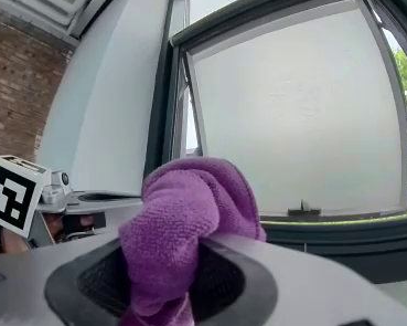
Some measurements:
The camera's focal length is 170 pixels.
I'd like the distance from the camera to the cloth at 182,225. 8.0 centimeters
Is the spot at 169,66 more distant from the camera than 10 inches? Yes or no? yes
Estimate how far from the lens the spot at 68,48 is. 101.7 centimeters
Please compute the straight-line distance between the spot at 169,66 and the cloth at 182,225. 70.3 centimeters
